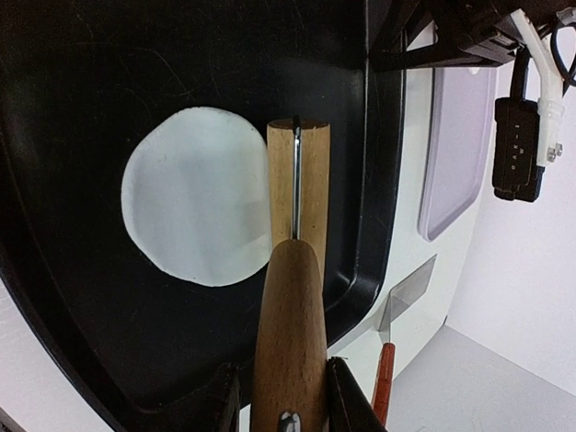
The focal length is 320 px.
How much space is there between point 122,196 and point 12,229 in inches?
1.99

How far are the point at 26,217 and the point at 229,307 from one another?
0.417 feet

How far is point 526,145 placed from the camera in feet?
0.390

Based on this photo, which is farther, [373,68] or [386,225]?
[386,225]

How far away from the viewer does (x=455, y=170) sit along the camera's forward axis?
14.58 inches

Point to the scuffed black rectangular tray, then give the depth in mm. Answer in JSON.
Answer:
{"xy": [130, 49], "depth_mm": 103}

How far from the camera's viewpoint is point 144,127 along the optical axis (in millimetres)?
119

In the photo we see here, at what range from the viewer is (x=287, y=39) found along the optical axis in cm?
15.0

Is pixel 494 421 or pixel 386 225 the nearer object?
pixel 386 225

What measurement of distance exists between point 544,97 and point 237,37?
0.146 metres

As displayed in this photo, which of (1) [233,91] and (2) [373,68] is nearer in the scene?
(1) [233,91]

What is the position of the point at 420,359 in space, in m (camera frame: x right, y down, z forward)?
(0.306, 0.332, 0.638)

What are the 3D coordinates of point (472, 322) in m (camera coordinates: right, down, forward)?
(0.446, 0.255, 0.647)

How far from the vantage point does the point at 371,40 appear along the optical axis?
19.0 centimetres

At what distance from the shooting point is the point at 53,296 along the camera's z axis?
11.0 centimetres

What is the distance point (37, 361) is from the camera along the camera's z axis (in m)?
0.113

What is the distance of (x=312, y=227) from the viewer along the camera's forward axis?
6.22 inches

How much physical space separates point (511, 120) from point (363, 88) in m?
0.108

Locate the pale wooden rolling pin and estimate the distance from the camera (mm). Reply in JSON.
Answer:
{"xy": [289, 307], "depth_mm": 102}
